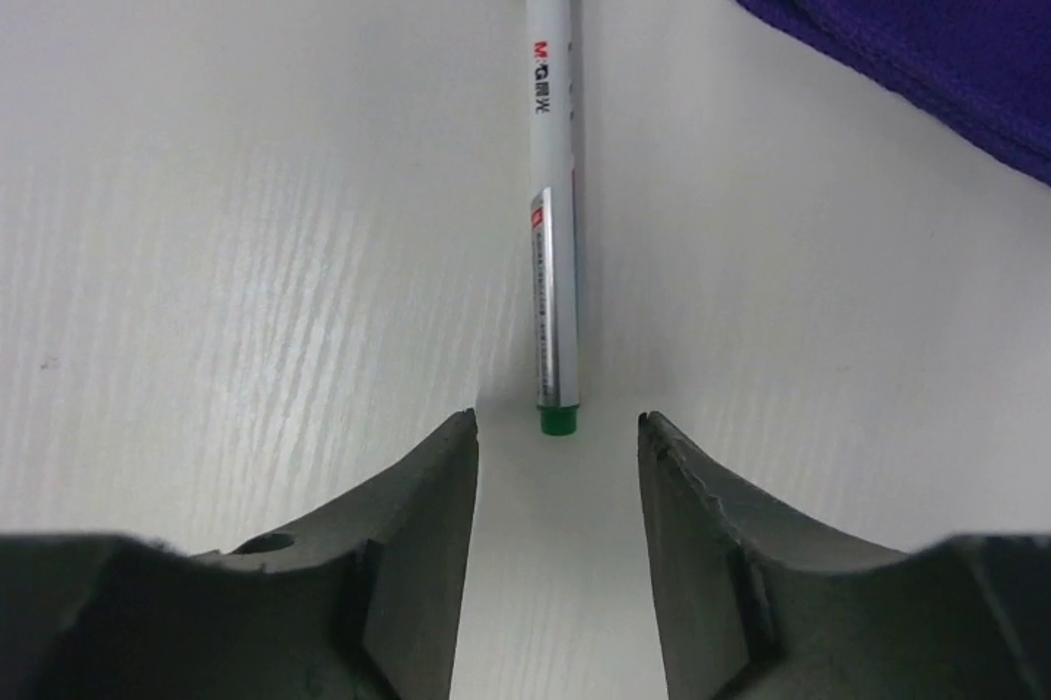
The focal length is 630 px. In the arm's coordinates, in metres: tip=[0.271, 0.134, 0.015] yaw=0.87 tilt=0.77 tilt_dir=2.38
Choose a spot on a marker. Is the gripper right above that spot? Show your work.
Marker: pixel (551, 168)
Going straight down, the gripper lands at: (555, 418)
Gap right in the image ≈ -0.001 m
Gap up in the image ≈ 0.059 m
Image right, in the arm's axes = (cos(yaw), sin(yaw)) = (cos(0.87), sin(0.87)) = (0.645, 0.764)
Image up, in the arm's axes = (-sin(yaw), cos(yaw)) = (-0.764, 0.645)
Move = gap right · image right + gap up · image up = -0.001 · (0.645, 0.764) + 0.059 · (-0.764, 0.645) = (-0.046, 0.037) m
New position = tip + move = (0.271, 0.134) + (-0.046, 0.037) = (0.225, 0.171) m
Length of the move = √((-0.046)² + 0.037²) = 0.059 m
Lined up (within 0.02 m)? 0.059 ≥ 0.02, so no
